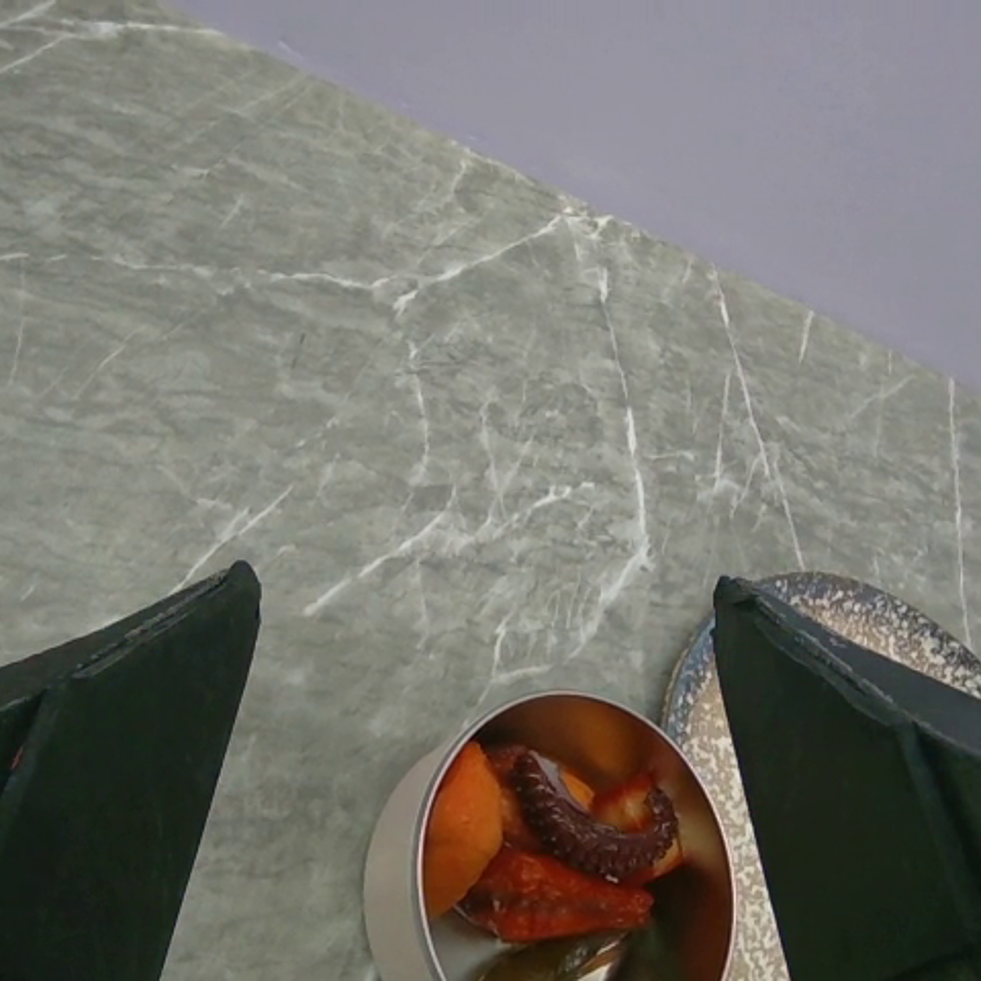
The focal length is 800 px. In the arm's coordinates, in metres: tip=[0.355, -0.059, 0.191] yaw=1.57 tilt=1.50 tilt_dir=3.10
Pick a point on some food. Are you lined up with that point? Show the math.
Food: pixel (464, 826)
Going straight down, the gripper lands at: (273, 800)
Offset right in the picture ≈ 0.046 m
Offset up in the picture ≈ -0.016 m
Picture right, in the arm's axes = (cos(yaw), sin(yaw)) = (cos(1.57), sin(1.57)) = (0.001, 1.000)
Picture up, in the arm's axes = (-sin(yaw), cos(yaw)) = (-1.000, 0.001)
Move = offset right × picture right + offset up × picture up = 0.046 × (0.001, 1.000) + (-0.016) × (-1.000, 0.001) = (0.016, 0.046) m
Target = tip + move = (0.355, -0.059) + (0.016, 0.046) = (0.371, -0.013) m
Length of the move = √(0.016² + 0.046²) = 0.049 m
Lined up (within 0.02 m)? 0.049 ≥ 0.02, so no
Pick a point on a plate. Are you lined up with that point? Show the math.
Plate: pixel (851, 608)
Going straight down, the gripper lands at: (273, 800)
Offset right in the picture ≈ 0.289 m
Offset up in the picture ≈ 0.131 m
Picture right, in the arm's axes = (cos(yaw), sin(yaw)) = (cos(1.57), sin(1.57)) = (0.001, 1.000)
Picture up, in the arm's axes = (-sin(yaw), cos(yaw)) = (-1.000, 0.001)
Move = offset right × picture right + offset up × picture up = 0.289 × (0.001, 1.000) + 0.131 × (-1.000, 0.001) = (-0.131, 0.289) m
Target = tip + move = (0.355, -0.059) + (-0.131, 0.289) = (0.224, 0.230) m
Length of the move = √((-0.131)² + 0.289²) = 0.317 m
Lined up (within 0.02 m)? 0.317 ≥ 0.02, so no
